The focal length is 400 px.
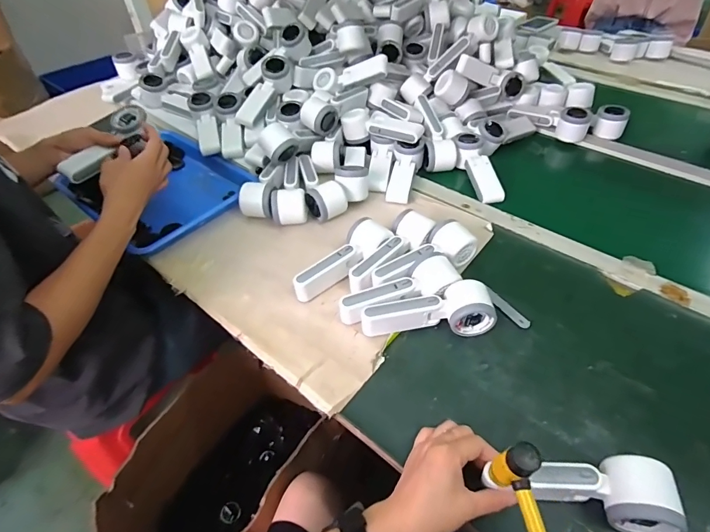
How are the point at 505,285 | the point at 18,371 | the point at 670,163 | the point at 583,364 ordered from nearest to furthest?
the point at 18,371, the point at 583,364, the point at 505,285, the point at 670,163

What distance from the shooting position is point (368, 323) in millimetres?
499

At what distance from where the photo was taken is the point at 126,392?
65.6 cm

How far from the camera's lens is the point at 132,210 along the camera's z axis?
56.6 cm

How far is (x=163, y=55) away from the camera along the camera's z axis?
948 millimetres

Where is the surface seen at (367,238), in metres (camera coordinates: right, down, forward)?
(0.019, -0.041, 0.601)

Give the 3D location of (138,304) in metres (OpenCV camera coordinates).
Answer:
(-0.373, 0.066, 0.694)

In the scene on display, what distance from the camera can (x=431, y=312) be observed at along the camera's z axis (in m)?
0.515

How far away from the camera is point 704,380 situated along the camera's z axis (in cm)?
45.7

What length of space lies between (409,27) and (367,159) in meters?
0.440

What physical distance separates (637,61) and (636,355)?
1093mm

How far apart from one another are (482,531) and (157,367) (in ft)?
1.813

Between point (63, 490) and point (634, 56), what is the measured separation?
1.981 metres

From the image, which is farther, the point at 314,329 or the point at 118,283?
the point at 118,283

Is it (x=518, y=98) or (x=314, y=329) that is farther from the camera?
(x=518, y=98)

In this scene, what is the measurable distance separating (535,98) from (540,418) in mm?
763

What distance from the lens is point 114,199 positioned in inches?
21.96

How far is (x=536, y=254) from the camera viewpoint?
622mm

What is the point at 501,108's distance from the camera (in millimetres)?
914

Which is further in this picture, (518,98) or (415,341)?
(518,98)

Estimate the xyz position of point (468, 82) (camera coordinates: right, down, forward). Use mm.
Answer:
(238, -385, 843)

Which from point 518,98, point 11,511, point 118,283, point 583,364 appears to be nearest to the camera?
point 583,364

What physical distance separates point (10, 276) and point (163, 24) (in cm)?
86.1
